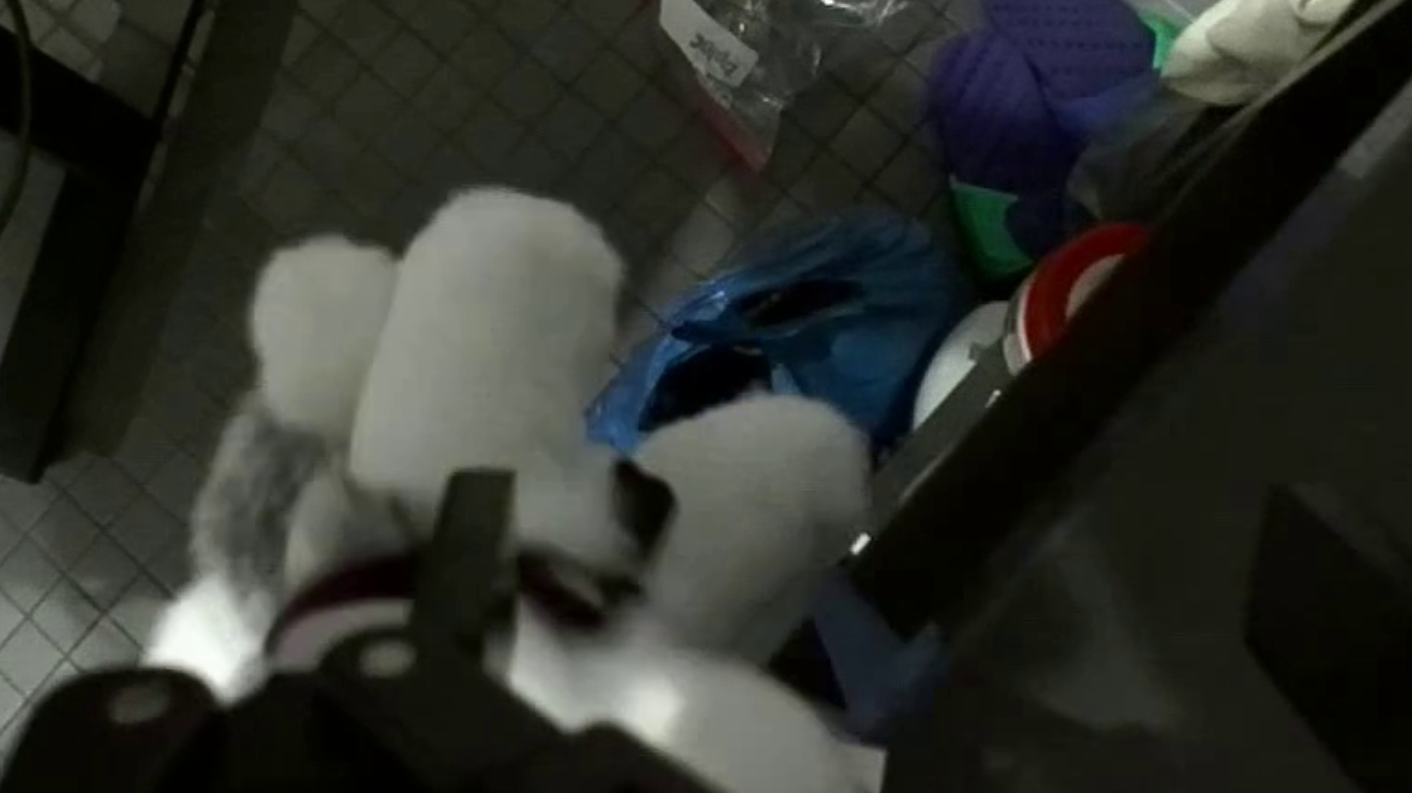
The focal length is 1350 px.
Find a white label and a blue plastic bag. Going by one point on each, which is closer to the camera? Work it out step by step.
White label: pixel (707, 43), depth ≈ 111.6 cm
Blue plastic bag: pixel (824, 319), depth ≈ 94.2 cm
Depths: 94.2 < 111.6
Answer: blue plastic bag
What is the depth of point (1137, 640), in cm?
21.4
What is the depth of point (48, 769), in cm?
9.8
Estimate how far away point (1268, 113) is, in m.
0.50
